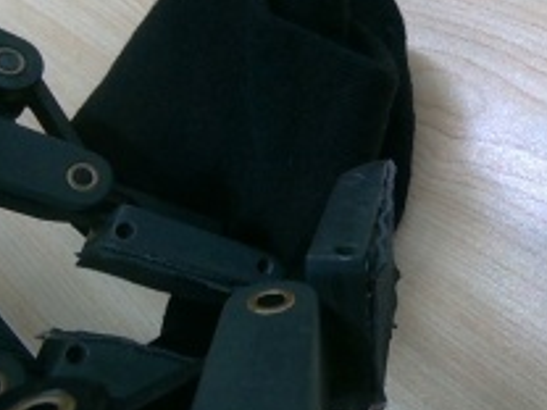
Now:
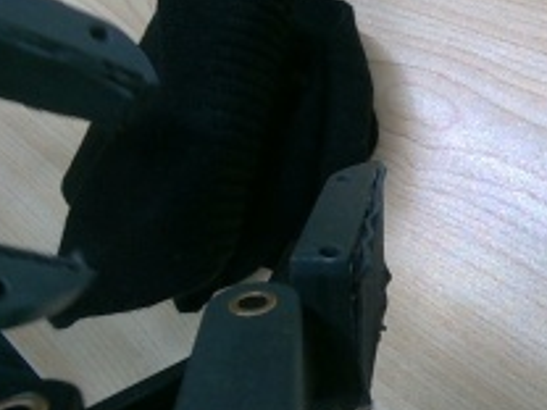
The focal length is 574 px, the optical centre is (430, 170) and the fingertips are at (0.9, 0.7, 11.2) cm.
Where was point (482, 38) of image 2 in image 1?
[512, 22]
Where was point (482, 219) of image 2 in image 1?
[510, 215]
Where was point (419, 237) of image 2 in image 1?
[443, 233]
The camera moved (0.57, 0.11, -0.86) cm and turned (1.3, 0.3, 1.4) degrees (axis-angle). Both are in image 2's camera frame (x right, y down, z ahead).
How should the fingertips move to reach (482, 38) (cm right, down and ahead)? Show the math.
Match in image 1: (512, 22)
Lens distortion: small
Corrected for the turn = (512, 22) rotated by (-1.3, -0.3, -1.4) degrees = (505, 34)
Disparity in x = 505 - 482 = 23 px
Pixels from centre = 505 - 430 = 75 px
Depth = (focal length * move right - pixels from centre * move ahead) / disparity = (574 * 0.57 - 75 * (-0.86)) / 23 = (327.18 - (-64.5)) / 23 = 391.68 / 23 = 17.0 cm
Right of the camera = (x - centre x) * depth / focal length = (482 - 430) * 17.0 / 574 = 1.5 cm
Down from the camera = (y - centre y) * depth / focal length = (38 - 170) * 17.0 / 574 = -3.9 cm
From the fingertips = (right, down, depth) - fingertips = (1.5, -3.9, 17.0) - (0.9, 0.7, 11.2) = (0.6, -4.6, 5.8) cm
If I closed now, would that point be between the fingertips? no
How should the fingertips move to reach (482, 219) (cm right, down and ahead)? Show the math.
Match in image 1: (510, 215)
Lens distortion: small
Corrected for the turn = (510, 215) rotated by (-1.3, -0.3, -1.4) degrees = (508, 226)
Disparity in x = 508 - 482 = 26 px
Pixels from centre = 508 - 430 = 78 px
Depth = (focal length * move right - pixels from centre * move ahead) / disparity = (574 * 0.57 - 78 * (-0.86)) / 26 = (327.18 - (-67.08)) / 26 = 394.26 / 26 = 15.2 cm
Right of the camera = (x - centre x) * depth / focal length = (482 - 430) * 15.2 / 574 = 1.4 cm
Down from the camera = (y - centre y) * depth / focal length = (219 - 170) * 15.2 / 574 = 1.3 cm
From the fingertips = (right, down, depth) - fingertips = (1.4, 1.3, 15.2) - (0.9, 0.7, 11.2) = (0.5, 0.6, 4.0) cm
If I closed now, would that point be between the fingertips? no
